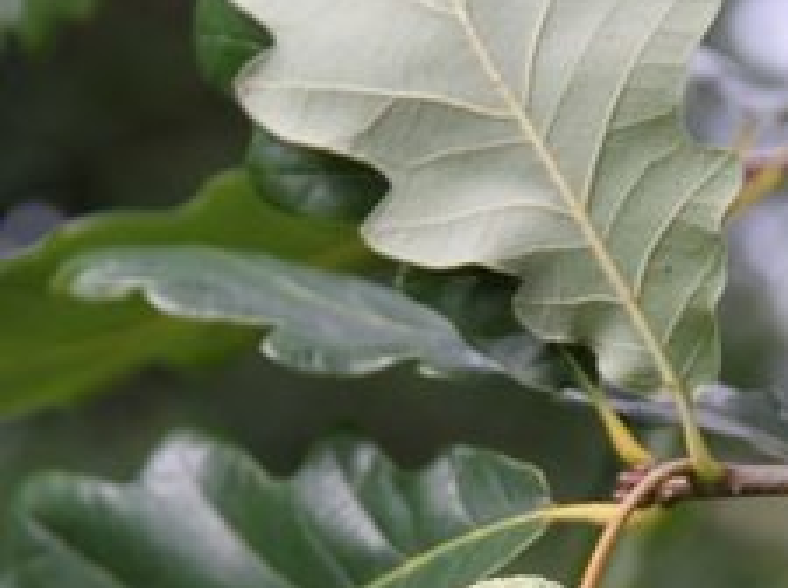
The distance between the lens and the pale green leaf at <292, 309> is 54 centimeters.
